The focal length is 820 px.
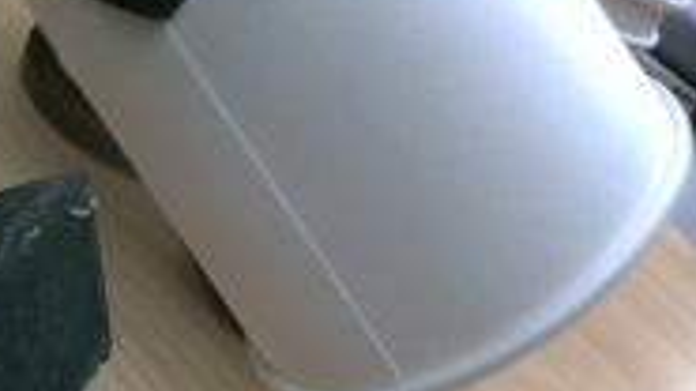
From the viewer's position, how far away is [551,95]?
0.10m

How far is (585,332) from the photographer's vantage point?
36.4 centimetres

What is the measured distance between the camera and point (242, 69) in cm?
9.3

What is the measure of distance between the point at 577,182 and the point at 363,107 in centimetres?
3.0

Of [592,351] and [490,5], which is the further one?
[592,351]

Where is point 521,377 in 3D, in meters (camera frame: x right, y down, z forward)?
(0.068, 0.071, 0.316)

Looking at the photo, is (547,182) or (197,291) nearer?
(547,182)

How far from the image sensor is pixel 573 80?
0.10 metres

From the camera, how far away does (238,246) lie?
0.358ft

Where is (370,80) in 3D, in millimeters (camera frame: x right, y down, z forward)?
(3, -13, 94)

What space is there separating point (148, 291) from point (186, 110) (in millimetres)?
173

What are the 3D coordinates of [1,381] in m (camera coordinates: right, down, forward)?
(-0.031, 0.017, 0.080)

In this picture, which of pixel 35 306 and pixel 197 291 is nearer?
pixel 35 306

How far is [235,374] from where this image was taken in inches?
9.92

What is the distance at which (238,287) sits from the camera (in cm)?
11.8

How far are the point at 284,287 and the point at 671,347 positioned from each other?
0.33 meters

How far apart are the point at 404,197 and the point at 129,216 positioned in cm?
20.2

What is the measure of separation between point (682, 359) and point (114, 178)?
0.27 m

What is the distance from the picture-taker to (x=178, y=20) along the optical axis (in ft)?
0.30

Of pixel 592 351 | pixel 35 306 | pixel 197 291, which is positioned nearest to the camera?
pixel 35 306

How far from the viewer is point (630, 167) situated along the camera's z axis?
108 millimetres

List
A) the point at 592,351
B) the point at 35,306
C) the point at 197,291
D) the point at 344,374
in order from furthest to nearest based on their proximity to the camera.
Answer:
1. the point at 592,351
2. the point at 197,291
3. the point at 344,374
4. the point at 35,306

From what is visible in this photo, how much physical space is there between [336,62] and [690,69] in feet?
11.26
